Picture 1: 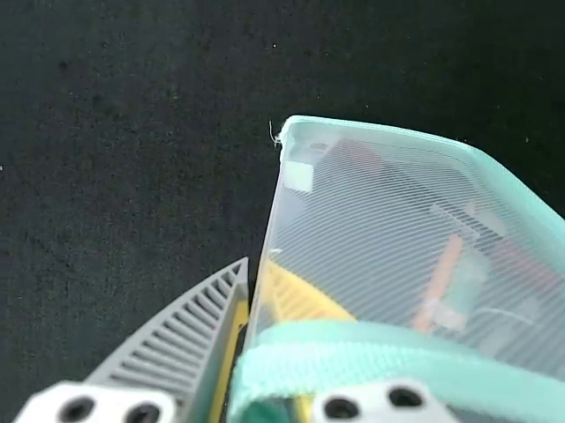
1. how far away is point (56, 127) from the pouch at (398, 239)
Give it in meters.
0.223 metres
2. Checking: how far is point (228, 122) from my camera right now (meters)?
0.260 metres
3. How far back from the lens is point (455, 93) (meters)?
0.257 metres
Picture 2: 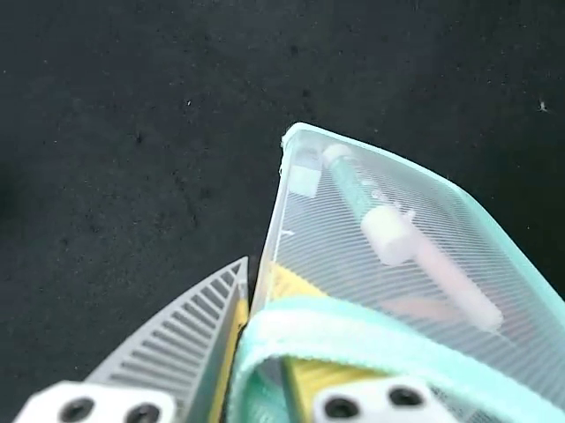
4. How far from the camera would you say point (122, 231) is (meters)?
0.271 metres
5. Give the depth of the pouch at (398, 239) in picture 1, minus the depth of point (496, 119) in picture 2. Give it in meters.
-0.078 metres
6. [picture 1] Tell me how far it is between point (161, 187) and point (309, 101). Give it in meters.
0.112 metres
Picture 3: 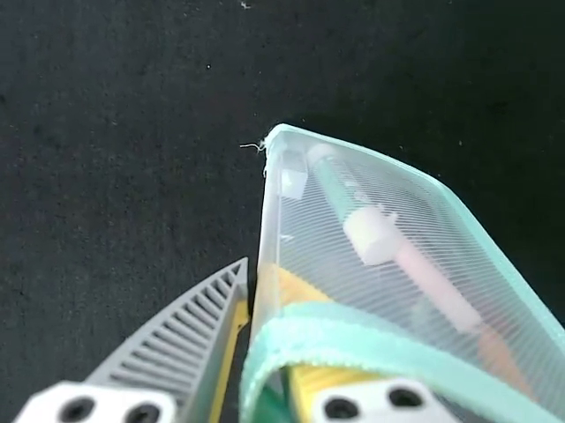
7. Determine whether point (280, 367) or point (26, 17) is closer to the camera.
point (280, 367)
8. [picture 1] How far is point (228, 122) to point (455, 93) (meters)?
0.147 metres
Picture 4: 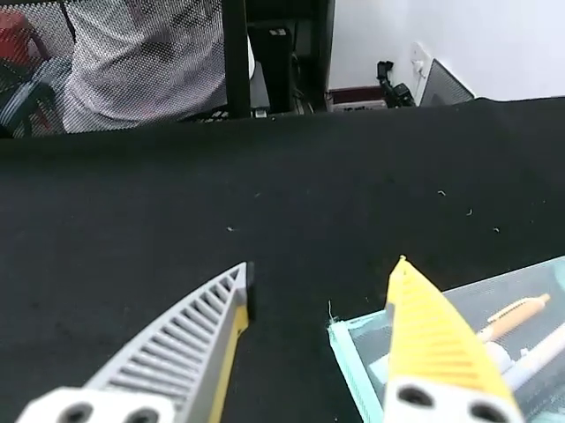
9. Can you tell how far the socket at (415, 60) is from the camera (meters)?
1.553 metres
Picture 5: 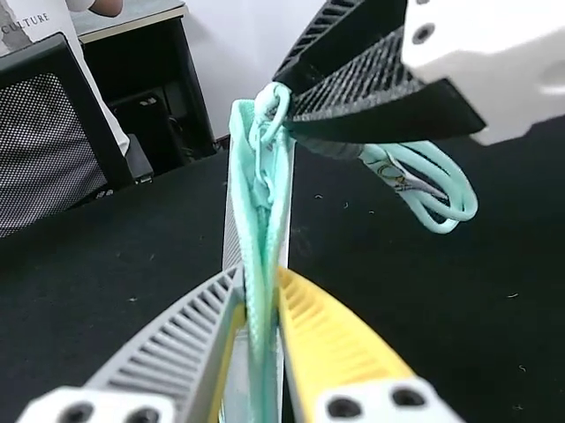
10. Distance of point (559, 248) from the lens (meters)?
0.346 metres
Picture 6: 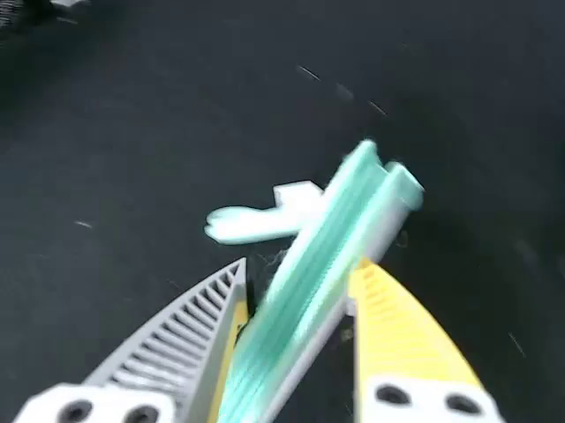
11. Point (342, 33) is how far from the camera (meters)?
0.357 metres
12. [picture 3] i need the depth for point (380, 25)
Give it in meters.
0.260 metres
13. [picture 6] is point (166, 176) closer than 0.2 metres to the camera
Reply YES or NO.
NO
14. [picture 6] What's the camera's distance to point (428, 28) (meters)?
0.351 metres
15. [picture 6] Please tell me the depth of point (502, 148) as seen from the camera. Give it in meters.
0.312 metres
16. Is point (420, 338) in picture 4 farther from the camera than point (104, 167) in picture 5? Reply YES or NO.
NO
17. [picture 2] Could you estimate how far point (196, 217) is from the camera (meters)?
0.271 metres
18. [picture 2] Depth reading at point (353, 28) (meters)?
0.269 metres
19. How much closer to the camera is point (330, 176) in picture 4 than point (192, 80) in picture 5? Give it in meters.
1.147 metres
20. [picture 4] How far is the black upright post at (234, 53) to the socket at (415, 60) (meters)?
1.179 metres
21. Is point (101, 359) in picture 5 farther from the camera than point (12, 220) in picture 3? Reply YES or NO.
YES
